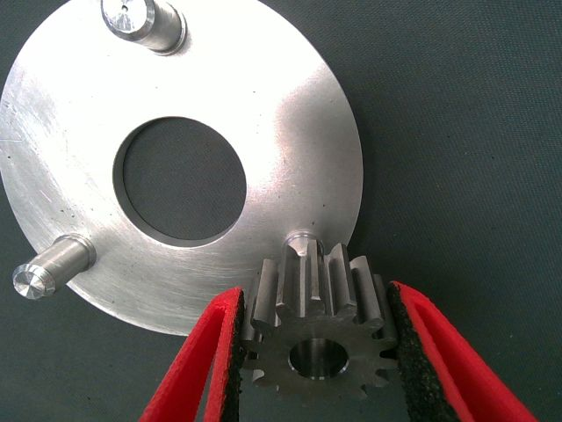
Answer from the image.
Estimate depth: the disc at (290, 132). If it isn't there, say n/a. roughly 12.2 cm
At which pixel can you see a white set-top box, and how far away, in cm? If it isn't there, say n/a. n/a
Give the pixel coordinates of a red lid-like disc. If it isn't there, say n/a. n/a
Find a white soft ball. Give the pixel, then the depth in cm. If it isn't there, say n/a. n/a
